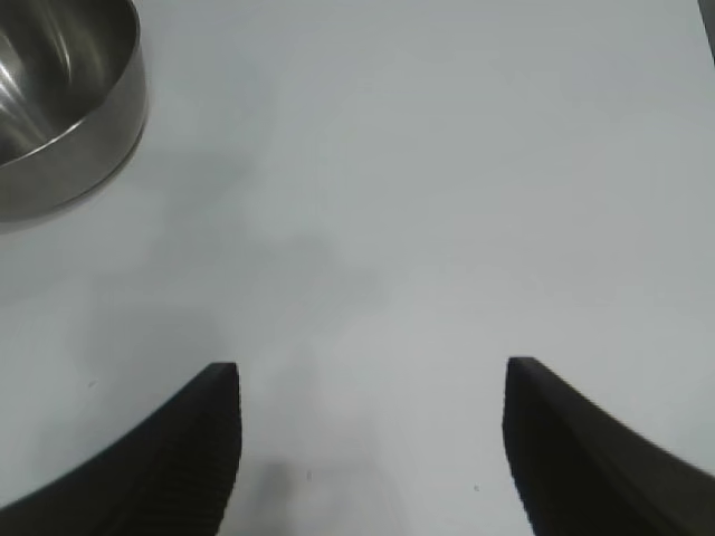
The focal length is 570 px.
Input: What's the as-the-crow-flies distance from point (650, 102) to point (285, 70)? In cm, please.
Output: 26.0 cm
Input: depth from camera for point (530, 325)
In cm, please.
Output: 31.6 cm
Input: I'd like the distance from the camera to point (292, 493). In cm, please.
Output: 26.9 cm
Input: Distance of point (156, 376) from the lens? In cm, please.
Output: 29.5 cm
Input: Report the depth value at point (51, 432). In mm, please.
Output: 280 mm
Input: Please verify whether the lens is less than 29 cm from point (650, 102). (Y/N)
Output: N
